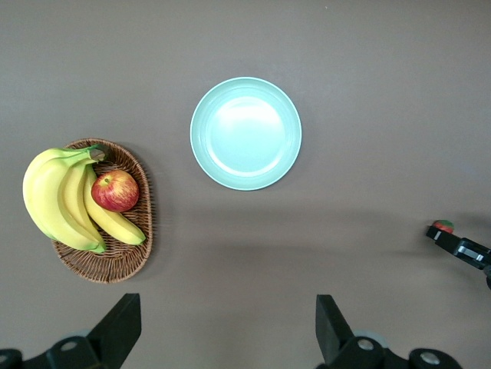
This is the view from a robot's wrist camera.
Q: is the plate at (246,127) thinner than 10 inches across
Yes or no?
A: Yes
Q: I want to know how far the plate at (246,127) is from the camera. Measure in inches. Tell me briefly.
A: That's 21.3 inches.
